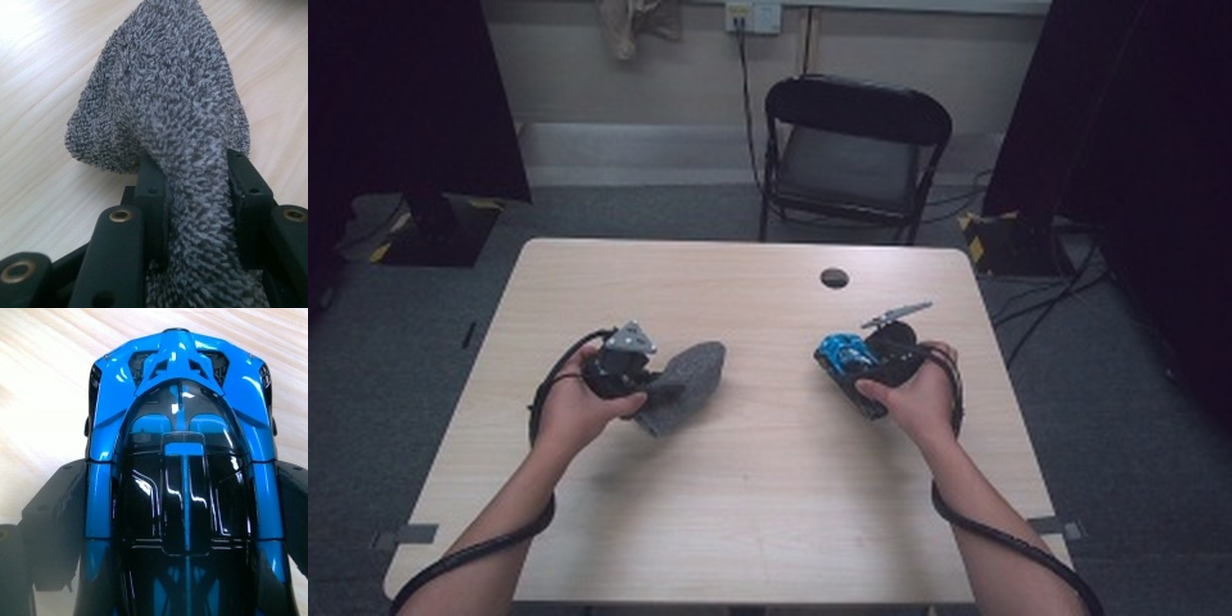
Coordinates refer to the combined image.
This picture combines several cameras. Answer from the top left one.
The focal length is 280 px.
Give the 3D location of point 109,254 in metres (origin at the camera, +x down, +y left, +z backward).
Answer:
(0.021, 0.009, -0.057)

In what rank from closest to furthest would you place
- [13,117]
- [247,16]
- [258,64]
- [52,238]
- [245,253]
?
1. [245,253]
2. [52,238]
3. [13,117]
4. [258,64]
5. [247,16]

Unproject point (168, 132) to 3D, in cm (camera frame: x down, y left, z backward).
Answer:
(-0.6, -0.4, -8.3)

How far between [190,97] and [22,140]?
132mm

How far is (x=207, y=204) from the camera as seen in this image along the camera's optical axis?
0.074 meters

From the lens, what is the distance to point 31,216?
157 mm

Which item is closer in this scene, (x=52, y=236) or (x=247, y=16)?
(x=52, y=236)

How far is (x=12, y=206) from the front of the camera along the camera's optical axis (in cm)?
15.9

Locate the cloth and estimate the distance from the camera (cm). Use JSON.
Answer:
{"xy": [170, 109], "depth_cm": 8.5}

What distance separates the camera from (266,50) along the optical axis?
221mm

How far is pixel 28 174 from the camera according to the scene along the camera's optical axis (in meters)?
0.168

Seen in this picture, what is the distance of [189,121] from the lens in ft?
0.272

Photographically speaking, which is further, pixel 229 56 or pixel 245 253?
pixel 229 56

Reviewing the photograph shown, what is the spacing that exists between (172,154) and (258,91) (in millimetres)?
147

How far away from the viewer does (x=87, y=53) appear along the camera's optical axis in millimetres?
213

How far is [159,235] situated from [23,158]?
0.128 m

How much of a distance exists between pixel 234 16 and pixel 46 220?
0.220 m

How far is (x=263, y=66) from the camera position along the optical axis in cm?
21.3
